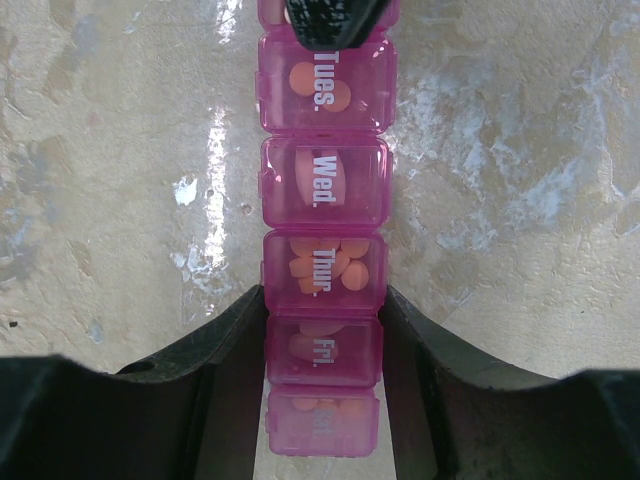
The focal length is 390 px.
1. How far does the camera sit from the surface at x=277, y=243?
124 millimetres
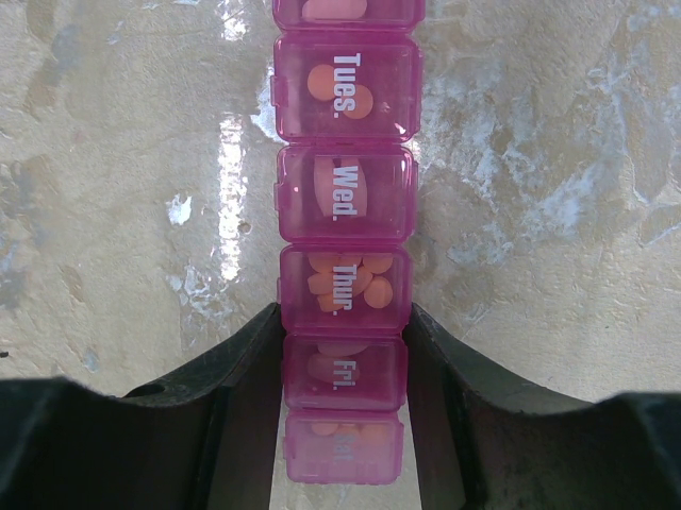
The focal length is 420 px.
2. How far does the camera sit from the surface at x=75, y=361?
158 millimetres
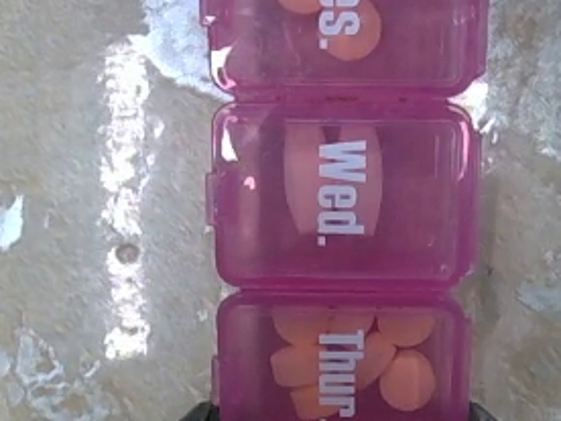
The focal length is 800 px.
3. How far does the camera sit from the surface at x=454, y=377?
122 millimetres
